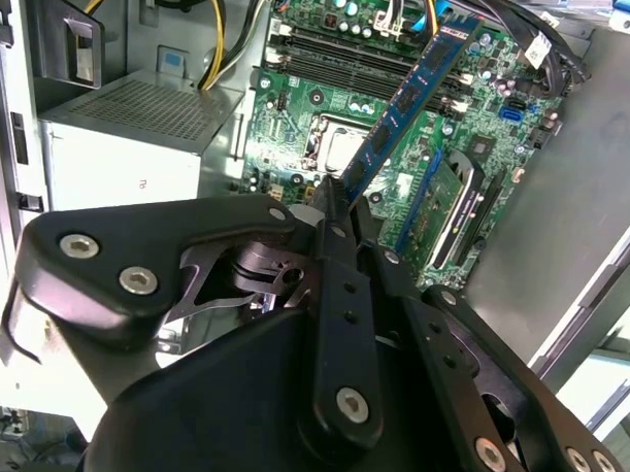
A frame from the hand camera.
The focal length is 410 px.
Operator: Quick one: depth of the spot at pixel (144, 52) in cm?
Robot: Close to 32.4 cm.
Operator: Of the spot at pixel (470, 329) and the spot at pixel (216, 128), which has the smaller depth?
Robot: The spot at pixel (470, 329), I think.
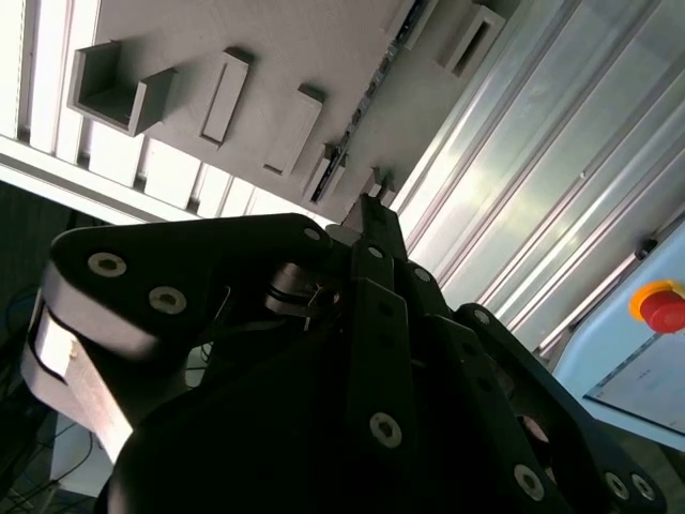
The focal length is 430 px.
Operator: Quick one: depth of the spot at pixel (407, 429) in cm?
Robot: Close to 6.9 cm.
Operator: Of the spot at pixel (69, 444) and the spot at pixel (244, 88), which has the smaller depth?
Robot: The spot at pixel (244, 88), I think.
